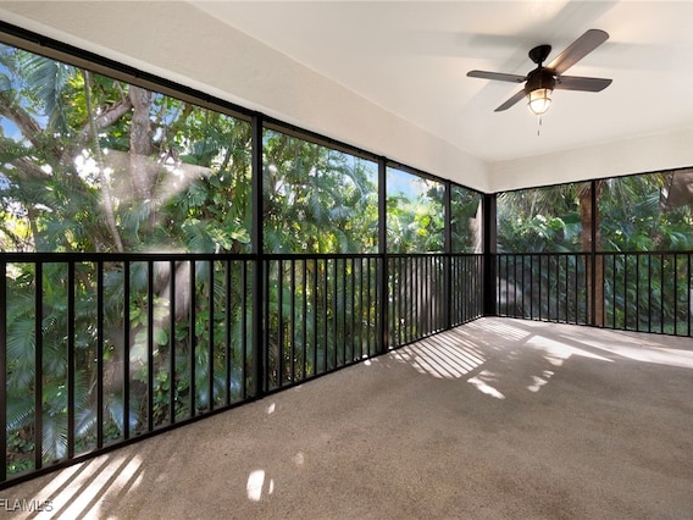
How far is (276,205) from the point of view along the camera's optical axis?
3.62m

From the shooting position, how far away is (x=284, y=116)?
231 centimetres

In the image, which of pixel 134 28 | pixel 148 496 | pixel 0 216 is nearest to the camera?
pixel 148 496

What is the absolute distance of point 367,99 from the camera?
2910mm

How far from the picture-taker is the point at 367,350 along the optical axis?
3020 mm

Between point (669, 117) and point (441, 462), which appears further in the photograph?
point (669, 117)

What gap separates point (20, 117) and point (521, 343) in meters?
4.64

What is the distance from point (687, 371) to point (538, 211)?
461cm

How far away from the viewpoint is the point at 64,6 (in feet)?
4.81

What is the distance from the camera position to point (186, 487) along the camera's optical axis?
1.31 metres

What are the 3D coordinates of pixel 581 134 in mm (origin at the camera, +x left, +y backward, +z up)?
(-2789, -3689, 1481)

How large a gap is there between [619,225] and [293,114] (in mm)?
7191

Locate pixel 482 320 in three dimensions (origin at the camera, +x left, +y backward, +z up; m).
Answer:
(-2.01, -4.64, -0.89)

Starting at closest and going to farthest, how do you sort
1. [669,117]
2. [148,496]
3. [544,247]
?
1. [148,496]
2. [669,117]
3. [544,247]

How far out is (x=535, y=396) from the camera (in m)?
2.08

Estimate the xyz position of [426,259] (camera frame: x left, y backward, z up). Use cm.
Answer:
(-97, -380, 1)

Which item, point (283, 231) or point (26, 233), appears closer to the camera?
point (26, 233)

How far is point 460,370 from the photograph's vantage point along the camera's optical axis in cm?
260

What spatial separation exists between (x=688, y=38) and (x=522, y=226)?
4.75 metres

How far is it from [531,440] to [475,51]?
243cm

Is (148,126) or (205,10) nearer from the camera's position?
(205,10)

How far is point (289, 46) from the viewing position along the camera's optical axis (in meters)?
2.19

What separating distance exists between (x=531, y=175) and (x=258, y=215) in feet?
13.4
